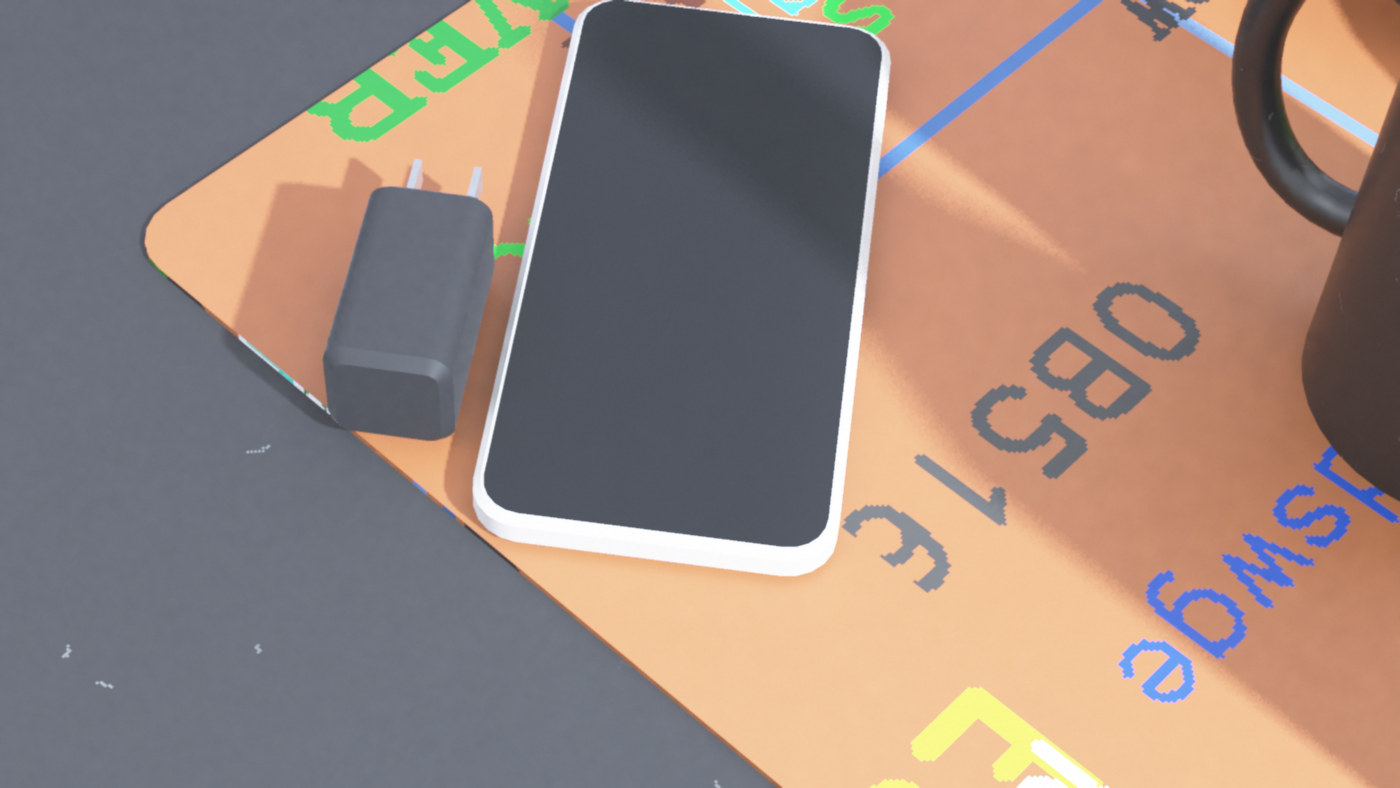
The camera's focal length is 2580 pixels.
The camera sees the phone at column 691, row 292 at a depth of 53.0 cm.
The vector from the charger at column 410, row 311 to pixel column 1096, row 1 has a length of 19.4 cm.
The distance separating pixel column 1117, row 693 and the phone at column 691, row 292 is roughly 12.0 cm.
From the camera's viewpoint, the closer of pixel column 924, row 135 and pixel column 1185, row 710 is pixel column 1185, row 710.
